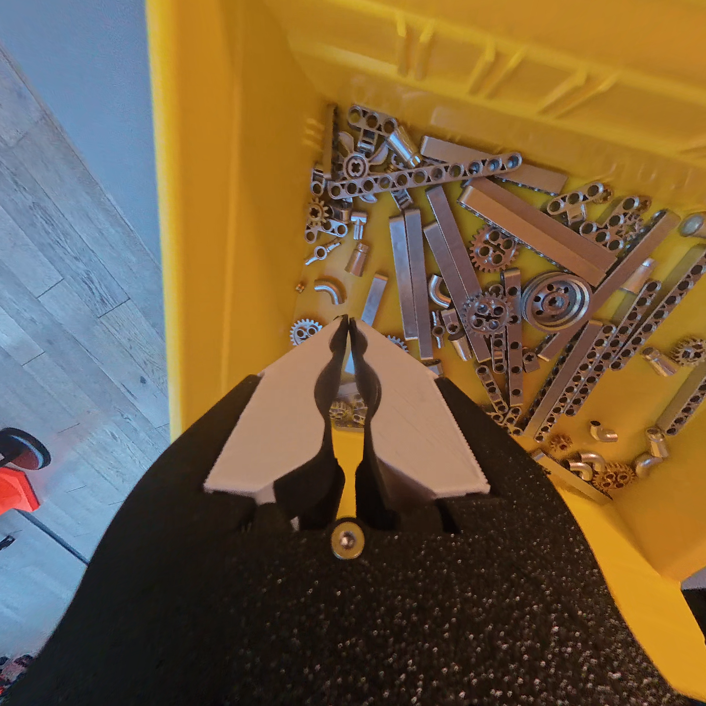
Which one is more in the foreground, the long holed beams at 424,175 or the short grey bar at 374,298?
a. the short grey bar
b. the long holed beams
b
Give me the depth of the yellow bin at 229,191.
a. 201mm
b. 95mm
b
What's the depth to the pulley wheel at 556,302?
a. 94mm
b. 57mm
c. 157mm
c
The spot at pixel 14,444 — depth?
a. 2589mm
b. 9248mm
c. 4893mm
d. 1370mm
d
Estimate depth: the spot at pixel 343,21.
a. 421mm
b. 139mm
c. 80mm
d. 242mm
c
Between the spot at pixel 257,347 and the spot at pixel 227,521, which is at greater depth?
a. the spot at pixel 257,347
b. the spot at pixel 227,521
a
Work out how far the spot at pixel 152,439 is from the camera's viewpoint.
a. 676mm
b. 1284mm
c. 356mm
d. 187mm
b
